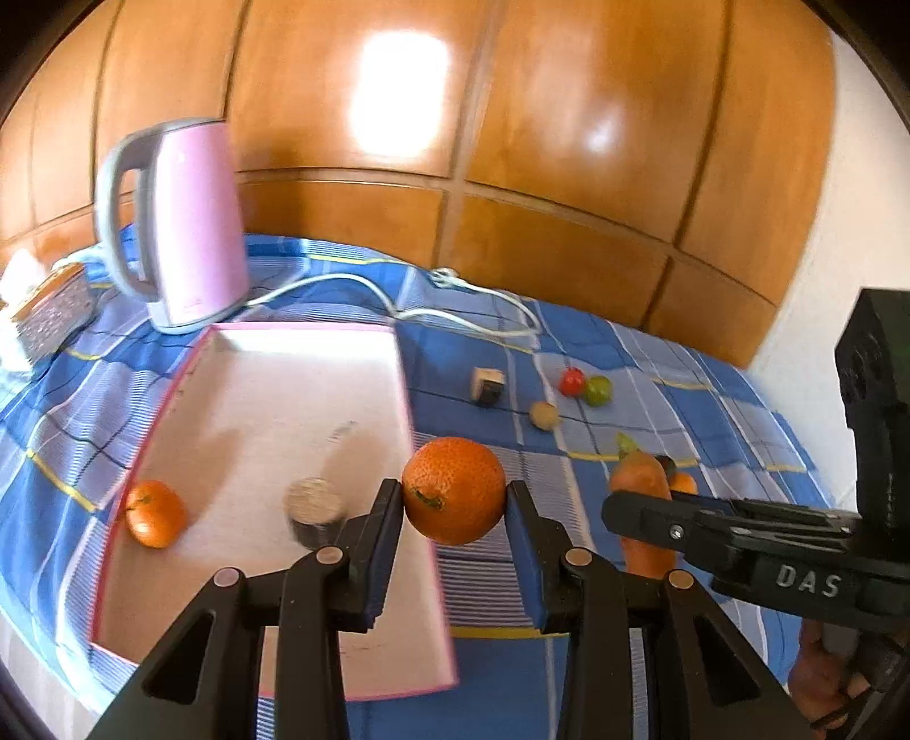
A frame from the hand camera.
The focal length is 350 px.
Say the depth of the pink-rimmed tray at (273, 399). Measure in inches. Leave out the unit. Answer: 10.3
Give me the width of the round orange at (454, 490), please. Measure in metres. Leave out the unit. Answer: 0.036
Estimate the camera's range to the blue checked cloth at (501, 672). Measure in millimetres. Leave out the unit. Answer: 143
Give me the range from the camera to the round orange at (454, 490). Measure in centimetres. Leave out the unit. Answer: 11.1
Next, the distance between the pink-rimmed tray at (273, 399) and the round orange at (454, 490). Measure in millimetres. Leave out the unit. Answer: 213
